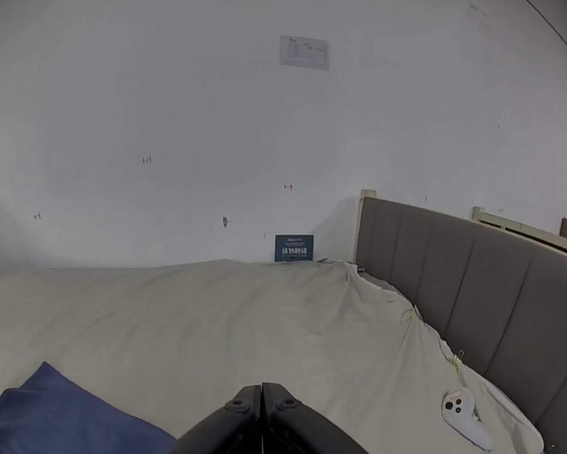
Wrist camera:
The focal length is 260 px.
The camera's distance to the spot at [432, 439] comes out to 278 millimetres.
The spot at [46, 262] and the spot at [432, 439] sit about 1627 millimetres from each other.
For the spot at [386, 162] versus the spot at [475, 264], closer to the camera is the spot at [475, 264].
